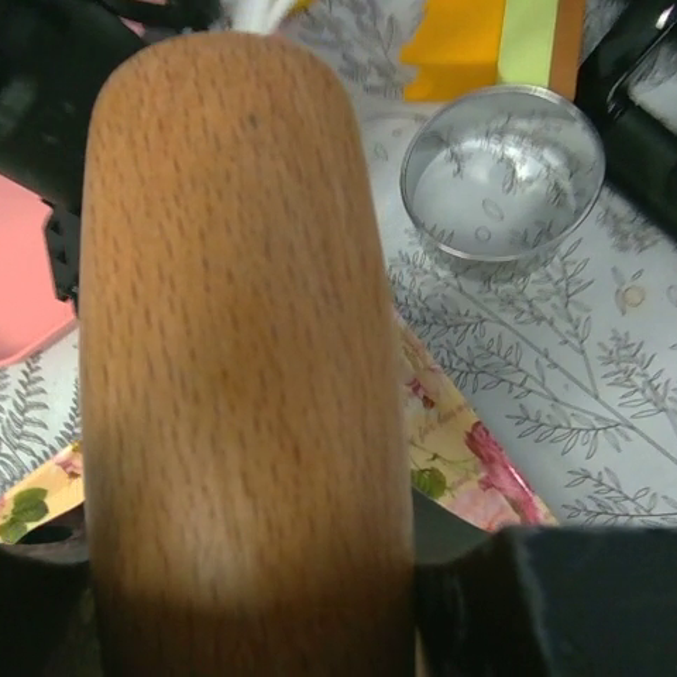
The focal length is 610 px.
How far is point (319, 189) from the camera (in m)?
0.06
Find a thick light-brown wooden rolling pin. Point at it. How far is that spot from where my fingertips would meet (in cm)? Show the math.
Where the fingertips would meet: pixel (260, 420), depth ~ 14.9 cm
Thick light-brown wooden rolling pin: pixel (247, 457), depth ~ 5.2 cm
Forward = object depth - fingertip depth = 5.2 - 14.9 = -9.7 cm
Right of the fingertips ~ -0.1 cm
Down from the fingertips ~ -0.9 cm
Distance = sqrt(forward**2 + right**2 + down**2) = sqrt((-9.7)**2 + (-0.1)**2 + (-0.9)**2) = 9.7 cm
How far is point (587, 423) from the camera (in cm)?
23.4
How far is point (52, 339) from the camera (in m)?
0.30
